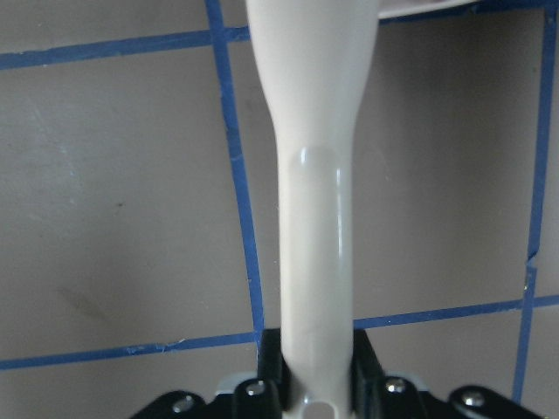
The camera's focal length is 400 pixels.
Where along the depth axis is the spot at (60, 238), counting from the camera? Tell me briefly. Its depth is about 31.3 cm.
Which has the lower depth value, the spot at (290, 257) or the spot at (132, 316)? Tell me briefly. I'd say the spot at (290, 257).
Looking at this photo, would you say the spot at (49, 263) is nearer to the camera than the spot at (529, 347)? Yes
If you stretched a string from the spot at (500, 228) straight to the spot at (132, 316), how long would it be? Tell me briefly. Somewhere around 31.2 cm.
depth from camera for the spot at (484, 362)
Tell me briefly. Around 37.2 cm.
